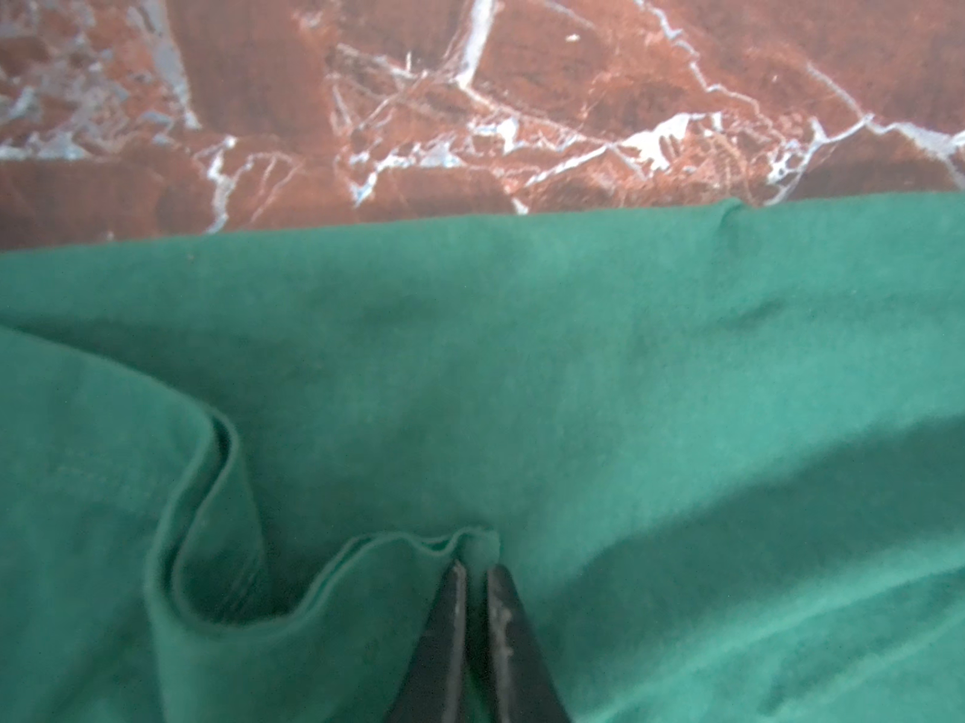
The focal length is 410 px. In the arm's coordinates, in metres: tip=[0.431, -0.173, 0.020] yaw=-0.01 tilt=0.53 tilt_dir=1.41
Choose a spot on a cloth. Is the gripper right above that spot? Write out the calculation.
Cloth: pixel (722, 413)
Spot straight below the gripper: (473, 592)
Offset right in the picture ≈ 0.064 m
Offset up in the picture ≈ 0.038 m
Picture right, in the arm's axes = (cos(yaw), sin(yaw)) = (cos(-0.01), sin(-0.01)) = (1.000, -0.010)
Picture up, in the arm's axes = (-sin(yaw), cos(yaw)) = (0.010, 1.000)
Move = offset right * picture right + offset up * picture up = 0.064 * (1.000, -0.010) + 0.038 * (0.010, 1.000) = (0.064, 0.037) m
New position = tip + move = (0.431, -0.173) + (0.064, 0.037) = (0.495, -0.136) m
Distance to move = sqrt(0.064^2 + 0.037^2) = 0.074 m
Lined up (within 0.02 m)? 0.074 >= 0.02, so no
